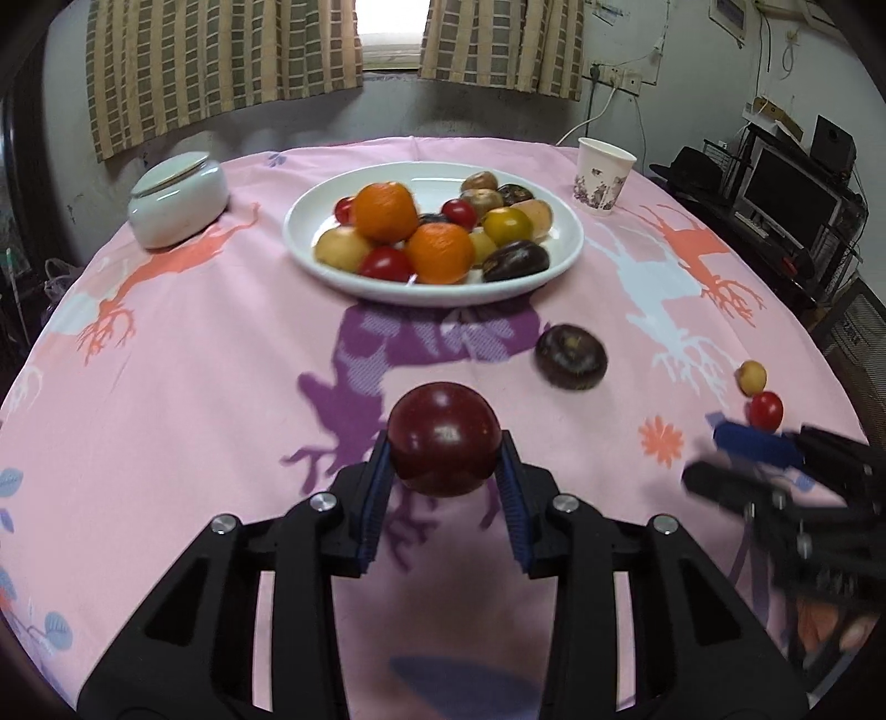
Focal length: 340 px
**In a horizontally flipped copy of this photo, which side of the orange fruit at 382,211 would the paper cup be on: right or left?**
Left

**Suppose the image is rotated so its left edge becomes the top edge. Would the paper cup be below or above the dark red round fruit at 444,433?**
Below

**Cropping in from just one edge, from which edge, bottom or top, would the paper cup survive longer than the dark red round fruit at 444,433?**
Bottom

**In standard image coordinates, where y grows downward, which of the orange fruit at 382,211 or the dark red round fruit at 444,433 has the smaller y value?**
The orange fruit

